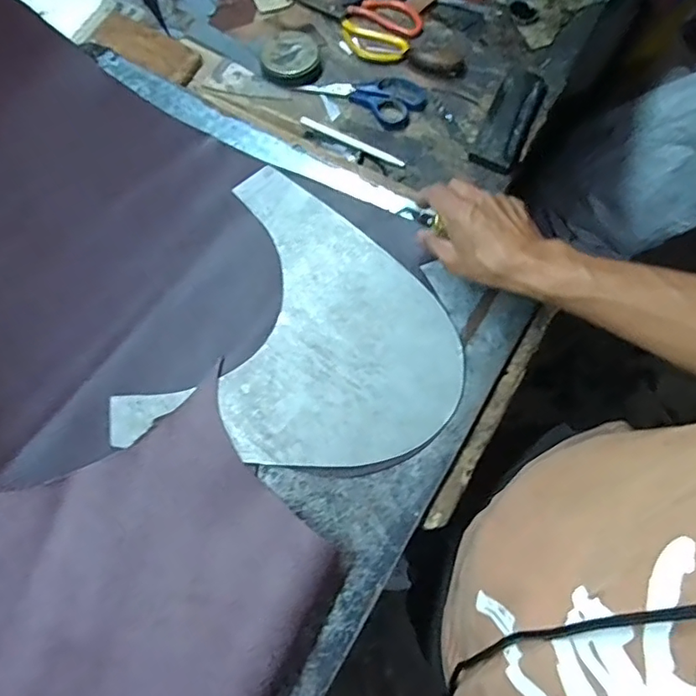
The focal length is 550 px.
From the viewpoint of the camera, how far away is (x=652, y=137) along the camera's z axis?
3.501 feet

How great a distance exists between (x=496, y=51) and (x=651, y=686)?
732 millimetres

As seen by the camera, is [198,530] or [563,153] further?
[563,153]

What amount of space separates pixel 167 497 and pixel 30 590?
0.467ft

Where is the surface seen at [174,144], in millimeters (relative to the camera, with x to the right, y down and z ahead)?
(-209, -244, 655)

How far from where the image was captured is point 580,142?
1.20 metres

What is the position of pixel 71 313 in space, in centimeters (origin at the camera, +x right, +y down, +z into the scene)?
(-30.2, -3.8, 59.7)

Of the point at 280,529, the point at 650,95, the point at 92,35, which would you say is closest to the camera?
the point at 280,529

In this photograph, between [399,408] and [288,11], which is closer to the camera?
[399,408]

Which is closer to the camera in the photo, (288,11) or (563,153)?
(288,11)

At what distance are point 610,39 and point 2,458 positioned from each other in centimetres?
125.0

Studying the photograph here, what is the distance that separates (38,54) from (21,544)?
582 mm

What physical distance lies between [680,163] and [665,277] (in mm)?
820

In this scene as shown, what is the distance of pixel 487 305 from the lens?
57.0 centimetres

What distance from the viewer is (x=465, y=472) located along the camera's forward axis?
530mm

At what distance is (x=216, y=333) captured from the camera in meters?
0.58

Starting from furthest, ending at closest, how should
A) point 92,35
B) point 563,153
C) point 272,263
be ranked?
point 563,153
point 92,35
point 272,263

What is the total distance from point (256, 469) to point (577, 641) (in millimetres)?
330

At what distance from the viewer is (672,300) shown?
0.41 m

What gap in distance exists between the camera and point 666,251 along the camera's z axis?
154.2cm

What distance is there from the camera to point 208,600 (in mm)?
480

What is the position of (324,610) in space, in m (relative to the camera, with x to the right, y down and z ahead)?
(-0.022, 0.241, 0.502)

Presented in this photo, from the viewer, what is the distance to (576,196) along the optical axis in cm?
122.8
